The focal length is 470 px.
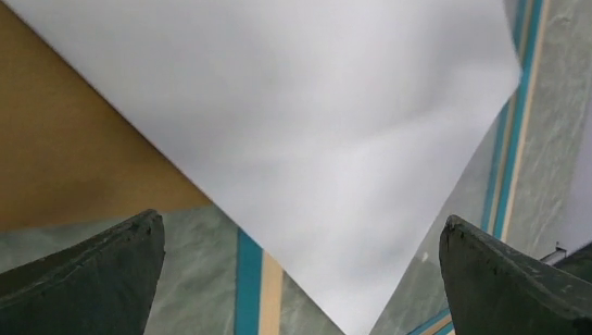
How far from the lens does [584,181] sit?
2.394 feet

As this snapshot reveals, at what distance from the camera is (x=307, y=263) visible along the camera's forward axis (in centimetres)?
29.9

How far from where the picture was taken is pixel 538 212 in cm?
61.3

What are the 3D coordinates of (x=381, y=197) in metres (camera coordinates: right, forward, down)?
(0.063, 0.340, 0.022)

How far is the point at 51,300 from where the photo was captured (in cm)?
8.9

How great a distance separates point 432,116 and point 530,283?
0.954 ft

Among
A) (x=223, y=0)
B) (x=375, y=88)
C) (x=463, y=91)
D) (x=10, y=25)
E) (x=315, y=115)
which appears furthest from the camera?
(x=463, y=91)

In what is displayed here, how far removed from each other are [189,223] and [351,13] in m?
0.15

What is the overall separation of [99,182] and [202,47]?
0.07 m

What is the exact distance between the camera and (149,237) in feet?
0.45

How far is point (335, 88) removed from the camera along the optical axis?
27.9 cm

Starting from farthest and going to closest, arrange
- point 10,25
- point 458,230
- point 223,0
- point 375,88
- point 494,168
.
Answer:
point 494,168 → point 375,88 → point 223,0 → point 10,25 → point 458,230

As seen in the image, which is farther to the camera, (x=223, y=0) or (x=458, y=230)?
(x=223, y=0)

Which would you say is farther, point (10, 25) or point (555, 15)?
point (555, 15)

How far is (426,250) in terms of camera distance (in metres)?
0.41

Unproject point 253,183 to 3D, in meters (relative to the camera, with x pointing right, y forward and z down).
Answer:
(-0.022, 0.252, 0.008)

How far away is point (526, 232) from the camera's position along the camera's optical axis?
1.958ft

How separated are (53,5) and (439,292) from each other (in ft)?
1.30

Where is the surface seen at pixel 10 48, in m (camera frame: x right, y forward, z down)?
(-0.096, 0.162, -0.040)

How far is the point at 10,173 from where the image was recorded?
0.17 meters

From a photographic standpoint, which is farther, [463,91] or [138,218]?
[463,91]

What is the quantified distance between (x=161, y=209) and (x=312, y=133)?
0.328 ft

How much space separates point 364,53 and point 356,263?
5.80 inches
